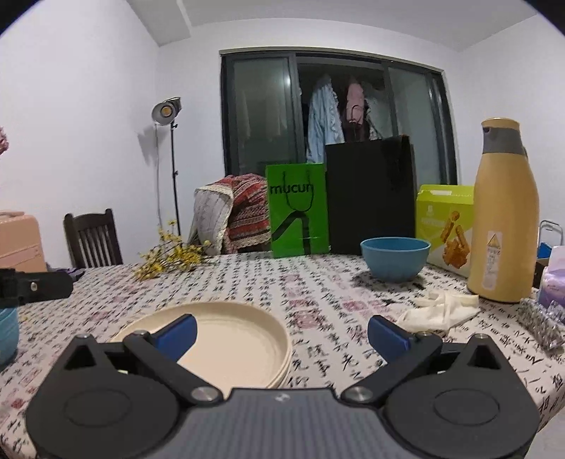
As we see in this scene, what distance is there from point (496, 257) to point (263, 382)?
16.26 inches

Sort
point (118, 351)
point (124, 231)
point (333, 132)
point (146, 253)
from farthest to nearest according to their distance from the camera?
point (333, 132), point (146, 253), point (124, 231), point (118, 351)

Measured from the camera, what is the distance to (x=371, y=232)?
732 millimetres

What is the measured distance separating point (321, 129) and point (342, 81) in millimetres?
714

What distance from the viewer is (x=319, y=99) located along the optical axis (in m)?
2.685

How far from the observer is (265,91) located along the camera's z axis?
6.966 feet

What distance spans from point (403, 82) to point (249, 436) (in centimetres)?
316.1

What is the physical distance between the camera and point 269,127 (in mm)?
2208

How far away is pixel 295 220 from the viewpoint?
0.792m

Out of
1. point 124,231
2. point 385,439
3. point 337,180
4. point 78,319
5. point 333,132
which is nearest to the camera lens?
point 385,439

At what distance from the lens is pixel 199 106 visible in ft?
6.433

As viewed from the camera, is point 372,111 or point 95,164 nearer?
point 95,164

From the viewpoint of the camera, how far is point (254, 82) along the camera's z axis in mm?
2090

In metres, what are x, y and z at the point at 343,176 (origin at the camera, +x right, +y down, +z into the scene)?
(0.176, -0.233, 0.743)

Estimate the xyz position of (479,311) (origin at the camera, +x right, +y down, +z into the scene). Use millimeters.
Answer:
(308, 90, 322)

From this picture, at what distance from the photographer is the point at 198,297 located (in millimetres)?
509

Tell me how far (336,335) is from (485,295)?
29.2 centimetres

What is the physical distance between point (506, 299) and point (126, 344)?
512 mm

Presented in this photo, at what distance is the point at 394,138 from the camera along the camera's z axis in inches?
24.45

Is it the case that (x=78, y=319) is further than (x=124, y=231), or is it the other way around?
(x=124, y=231)

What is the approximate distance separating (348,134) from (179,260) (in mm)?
2810

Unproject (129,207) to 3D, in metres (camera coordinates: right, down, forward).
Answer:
(-1.081, -0.330, 1.595)

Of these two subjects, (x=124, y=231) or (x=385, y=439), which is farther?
(x=124, y=231)
